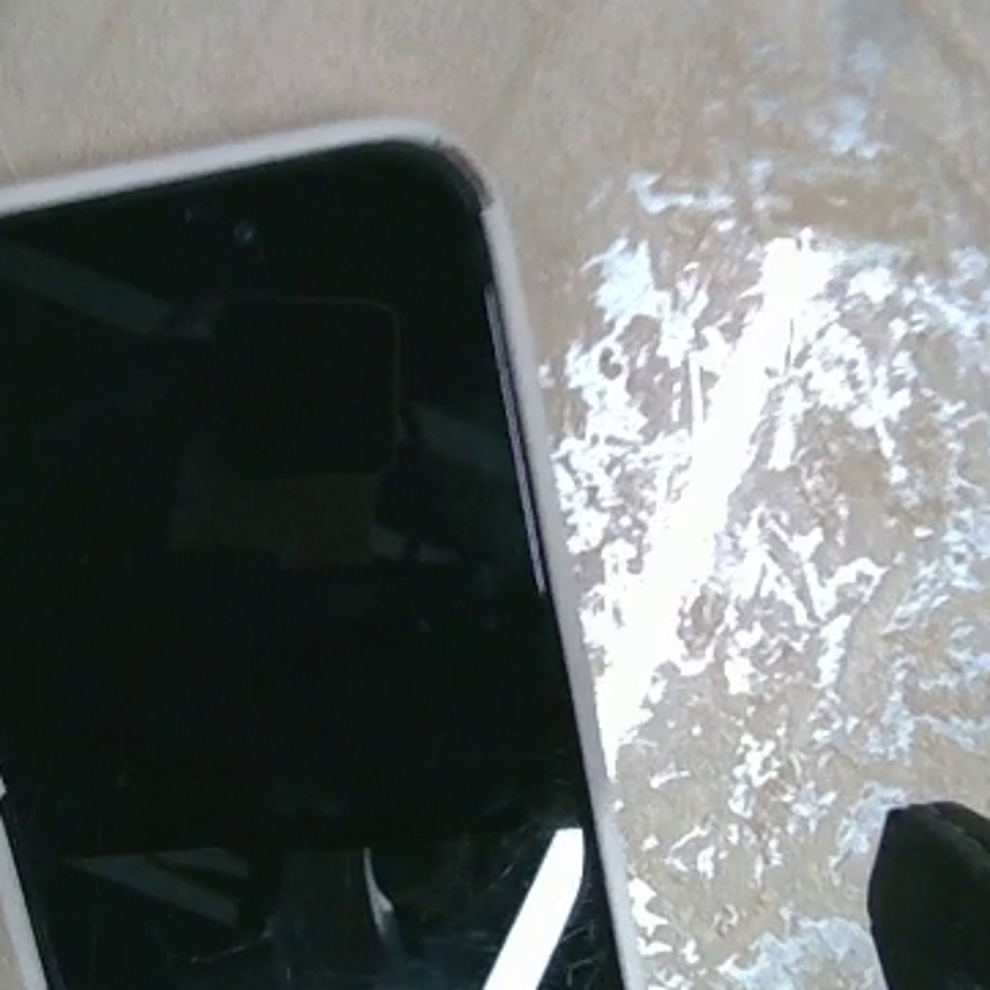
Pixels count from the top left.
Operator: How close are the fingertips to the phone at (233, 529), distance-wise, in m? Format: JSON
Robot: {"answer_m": 0.052}
